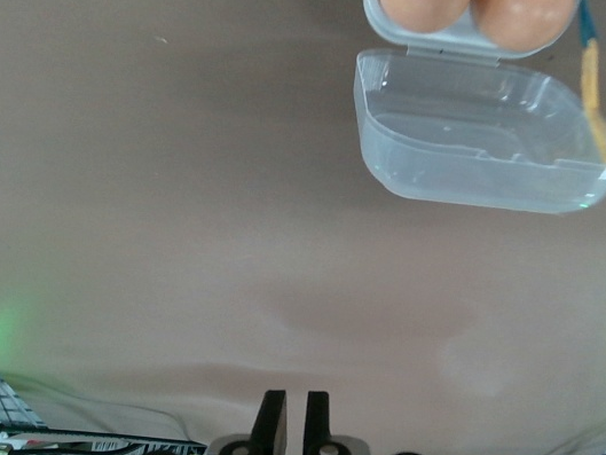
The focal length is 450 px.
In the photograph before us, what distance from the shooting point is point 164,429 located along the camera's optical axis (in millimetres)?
620

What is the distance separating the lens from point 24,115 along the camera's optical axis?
29.5 centimetres

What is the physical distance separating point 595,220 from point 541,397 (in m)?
0.297

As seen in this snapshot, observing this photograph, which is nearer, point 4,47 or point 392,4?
point 392,4

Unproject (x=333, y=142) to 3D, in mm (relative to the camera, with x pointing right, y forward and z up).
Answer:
(21, 299, 56)

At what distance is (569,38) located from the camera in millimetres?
247

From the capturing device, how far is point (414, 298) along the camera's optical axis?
1.329 ft

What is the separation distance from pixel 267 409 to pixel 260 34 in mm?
202

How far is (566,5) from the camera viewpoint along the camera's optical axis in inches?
7.81

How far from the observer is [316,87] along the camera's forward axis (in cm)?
27.4

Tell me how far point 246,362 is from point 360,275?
188 mm

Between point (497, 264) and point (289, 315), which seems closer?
point (497, 264)

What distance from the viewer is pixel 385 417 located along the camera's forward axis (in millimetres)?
576

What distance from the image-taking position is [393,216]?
340 millimetres

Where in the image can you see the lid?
[487, 142]

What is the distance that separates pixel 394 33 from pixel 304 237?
0.180 meters

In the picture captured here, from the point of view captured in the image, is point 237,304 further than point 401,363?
No

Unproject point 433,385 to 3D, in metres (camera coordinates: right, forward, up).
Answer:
(0.156, 0.512, -0.188)
